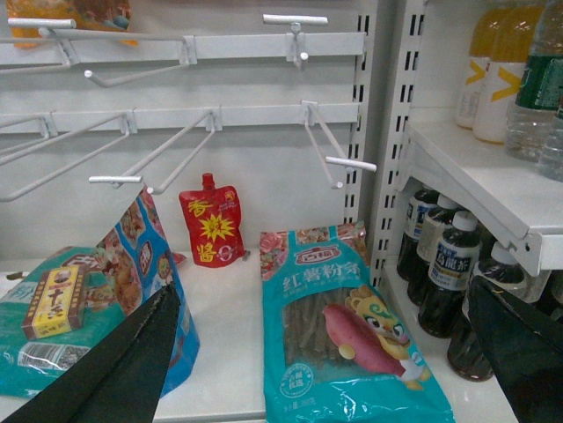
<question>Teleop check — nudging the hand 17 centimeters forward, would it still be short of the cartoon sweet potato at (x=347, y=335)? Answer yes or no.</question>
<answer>yes</answer>
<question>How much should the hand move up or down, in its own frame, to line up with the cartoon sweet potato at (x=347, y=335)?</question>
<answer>down by 28.0 centimeters</answer>
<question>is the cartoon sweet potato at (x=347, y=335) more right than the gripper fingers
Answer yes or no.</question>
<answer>yes</answer>
